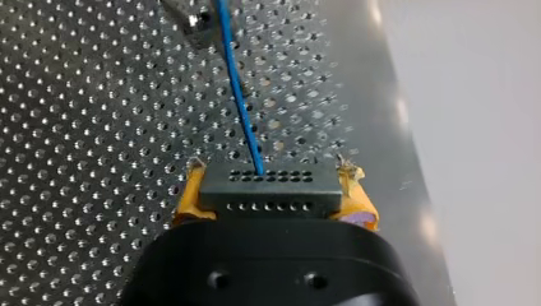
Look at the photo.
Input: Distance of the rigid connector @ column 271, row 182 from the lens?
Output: about 0.114 m
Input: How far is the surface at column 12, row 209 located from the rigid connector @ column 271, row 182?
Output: about 0.347 m
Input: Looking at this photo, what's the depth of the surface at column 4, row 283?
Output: about 0.352 m
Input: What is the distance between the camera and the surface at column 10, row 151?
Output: about 0.372 m
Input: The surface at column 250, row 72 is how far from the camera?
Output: about 0.358 m
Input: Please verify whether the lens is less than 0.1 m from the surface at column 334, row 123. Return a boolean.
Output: false
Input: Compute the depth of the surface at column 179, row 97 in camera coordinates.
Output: about 0.363 m
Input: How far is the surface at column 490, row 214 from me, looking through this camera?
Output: about 0.329 m
